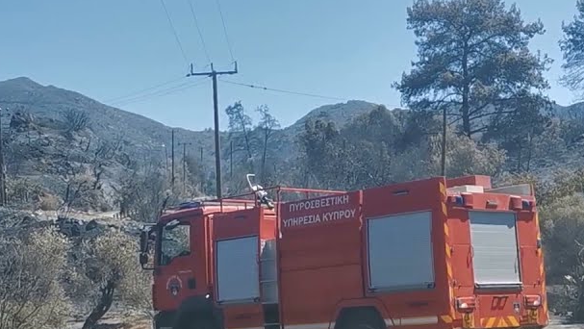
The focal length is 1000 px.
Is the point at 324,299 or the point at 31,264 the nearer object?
the point at 324,299

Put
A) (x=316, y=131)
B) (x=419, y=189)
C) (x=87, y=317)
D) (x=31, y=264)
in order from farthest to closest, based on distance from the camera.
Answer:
(x=316, y=131), (x=87, y=317), (x=31, y=264), (x=419, y=189)

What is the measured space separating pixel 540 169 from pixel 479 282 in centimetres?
5179

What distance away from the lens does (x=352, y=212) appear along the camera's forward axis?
16746mm

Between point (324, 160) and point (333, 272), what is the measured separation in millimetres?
59834

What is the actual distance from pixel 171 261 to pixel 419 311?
5472mm

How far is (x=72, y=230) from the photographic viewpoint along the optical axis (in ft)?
171

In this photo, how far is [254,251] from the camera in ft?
58.6

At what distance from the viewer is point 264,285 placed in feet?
58.1

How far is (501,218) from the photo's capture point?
16848mm

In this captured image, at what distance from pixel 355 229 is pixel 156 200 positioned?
49975 millimetres

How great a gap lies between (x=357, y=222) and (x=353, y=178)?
47760mm

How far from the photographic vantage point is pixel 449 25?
65.2 metres

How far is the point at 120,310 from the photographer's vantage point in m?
38.9

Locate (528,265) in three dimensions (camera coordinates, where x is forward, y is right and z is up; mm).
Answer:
(17132, 3945, -1695)

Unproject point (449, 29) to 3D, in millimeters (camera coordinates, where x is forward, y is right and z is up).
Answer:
(65255, 9964, 8576)

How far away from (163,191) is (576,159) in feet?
91.0

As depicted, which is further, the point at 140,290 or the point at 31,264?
the point at 140,290

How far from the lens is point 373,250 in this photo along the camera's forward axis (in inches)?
643

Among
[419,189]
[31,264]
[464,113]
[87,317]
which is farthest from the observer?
[464,113]

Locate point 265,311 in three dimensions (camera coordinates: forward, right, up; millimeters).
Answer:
(17555, -476, -2588)

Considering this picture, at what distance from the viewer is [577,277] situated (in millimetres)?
31481

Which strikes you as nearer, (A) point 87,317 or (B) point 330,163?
(A) point 87,317
